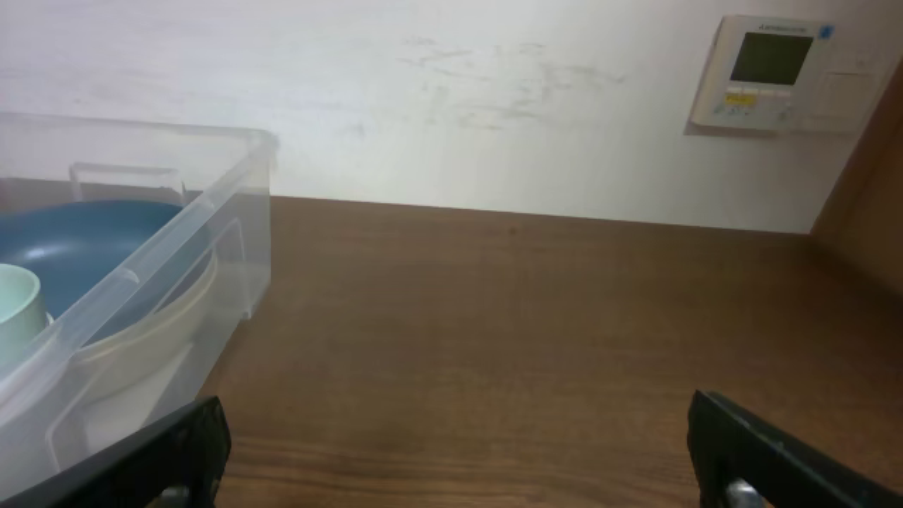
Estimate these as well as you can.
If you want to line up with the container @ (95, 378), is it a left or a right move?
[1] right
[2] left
[2]

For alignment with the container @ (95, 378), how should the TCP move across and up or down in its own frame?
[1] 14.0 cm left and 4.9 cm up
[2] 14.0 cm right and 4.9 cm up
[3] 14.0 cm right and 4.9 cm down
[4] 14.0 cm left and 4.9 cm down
[4]

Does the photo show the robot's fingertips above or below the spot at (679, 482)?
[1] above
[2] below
[1]

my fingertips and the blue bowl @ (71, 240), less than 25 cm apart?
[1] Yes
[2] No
[2]

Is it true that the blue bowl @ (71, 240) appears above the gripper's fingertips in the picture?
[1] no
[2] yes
[2]

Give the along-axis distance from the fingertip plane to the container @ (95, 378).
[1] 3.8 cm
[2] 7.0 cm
[2]

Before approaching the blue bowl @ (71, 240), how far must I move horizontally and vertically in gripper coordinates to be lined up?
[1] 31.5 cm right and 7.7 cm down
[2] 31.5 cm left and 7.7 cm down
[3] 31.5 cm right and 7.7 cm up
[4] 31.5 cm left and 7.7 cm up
[2]

